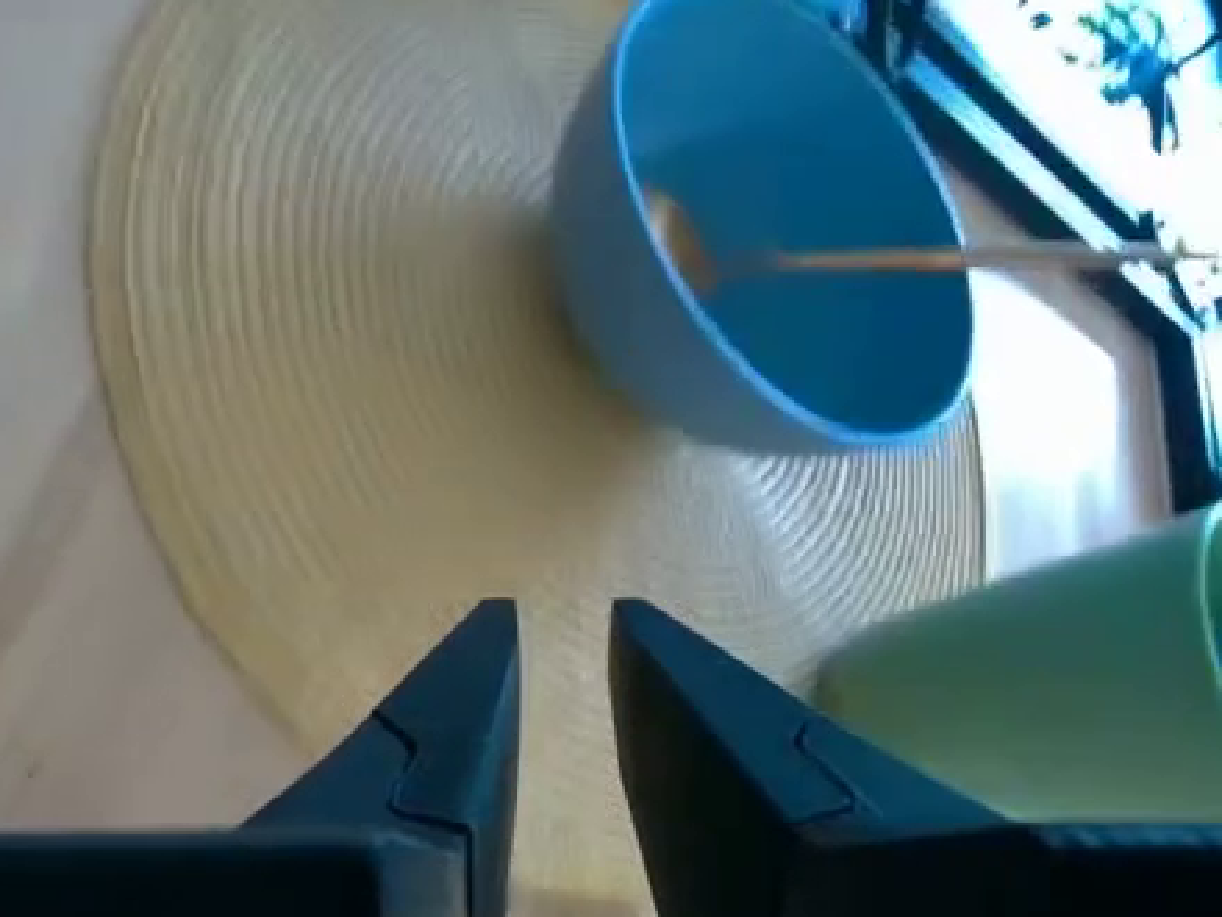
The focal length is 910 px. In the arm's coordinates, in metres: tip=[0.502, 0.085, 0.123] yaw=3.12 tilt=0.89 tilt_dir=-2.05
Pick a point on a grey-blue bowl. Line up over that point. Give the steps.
Grey-blue bowl: at (740, 115)
Going straight down, the gripper lands at: (285, 744)
Offset right in the image ≈ 0.114 m
Offset up in the image ≈ 0.196 m
Image right, in the arm's axes = (cos(yaw), sin(yaw)) = (cos(3.12), sin(3.12)) = (-1.000, 0.022)
Image up, in the arm's axes = (-sin(yaw), cos(yaw)) = (-0.022, -1.000)
Move = offset right · image right + offset up · image up = 0.114 · (-1.000, 0.022) + 0.196 · (-0.022, -1.000) = (-0.118, -0.193) m
Target = tip + move = (0.502, 0.085) + (-0.118, -0.193) = (0.384, -0.108) m
Distance to move = √((-0.118)² + (-0.193)²) = 0.226 m
Lined up before moving (within 0.02 m)? 0.226 ≥ 0.02, so no
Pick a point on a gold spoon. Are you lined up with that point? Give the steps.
Gold spoon: at (937, 254)
Going straight down, the gripper lands at: (285, 744)
Offset right in the image ≈ 0.169 m
Offset up in the image ≈ 0.148 m
Image right, in the arm's axes = (cos(yaw), sin(yaw)) = (cos(3.12), sin(3.12)) = (-1.000, 0.022)
Image up, in the arm's axes = (-sin(yaw), cos(yaw)) = (-0.022, -1.000)
Move = offset right · image right + offset up · image up = 0.169 · (-1.000, 0.022) + 0.148 · (-0.022, -1.000) = (-0.172, -0.144) m
Target = tip + move = (0.502, 0.085) + (-0.172, -0.144) = (0.330, -0.059) m
Distance to move = √((-0.172)² + (-0.144)²) = 0.224 m
Lined up (within 0.02 m)? 0.224 ≥ 0.02, so no
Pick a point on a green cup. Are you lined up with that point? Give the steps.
Green cup: at (1042, 687)
Going straight down, the gripper lands at: (285, 744)
Offset right in the image ≈ 0.181 m
Offset up in the image ≈ 0.018 m
Image right, in the arm's axes = (cos(yaw), sin(yaw)) = (cos(3.12), sin(3.12)) = (-1.000, 0.022)
Image up, in the arm's axes = (-sin(yaw), cos(yaw)) = (-0.022, -1.000)
Move = offset right · image right + offset up · image up = 0.181 · (-1.000, 0.022) + 0.018 · (-0.022, -1.000) = (-0.181, -0.014) m
Target = tip + move = (0.502, 0.085) + (-0.181, -0.014) = (0.321, 0.071) m
Distance to move = √((-0.181)² + (-0.014)²) = 0.182 m
Lined up (within 0.02 m)? 0.182 ≥ 0.02, so no
